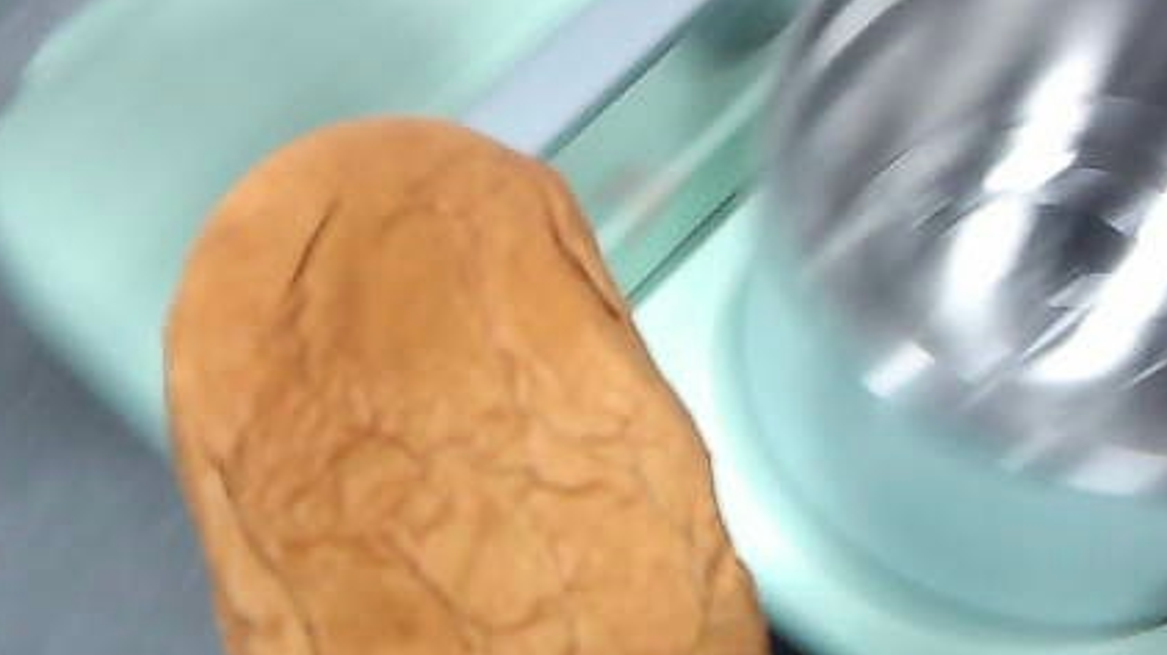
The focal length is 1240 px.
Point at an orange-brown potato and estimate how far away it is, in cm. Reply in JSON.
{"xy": [457, 570], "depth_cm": 10.5}
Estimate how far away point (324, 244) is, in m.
0.114
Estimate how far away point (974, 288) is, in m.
0.313
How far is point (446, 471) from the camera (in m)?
0.108
